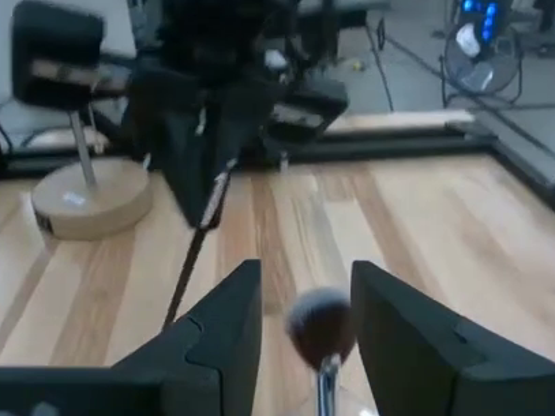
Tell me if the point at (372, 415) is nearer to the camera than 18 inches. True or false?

True

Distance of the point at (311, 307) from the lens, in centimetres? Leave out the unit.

22.6

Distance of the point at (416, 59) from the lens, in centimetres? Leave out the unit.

388.3

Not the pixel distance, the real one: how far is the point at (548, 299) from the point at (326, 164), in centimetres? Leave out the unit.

32.6

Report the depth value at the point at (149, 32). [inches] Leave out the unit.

9.4

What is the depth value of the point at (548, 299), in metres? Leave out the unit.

0.414

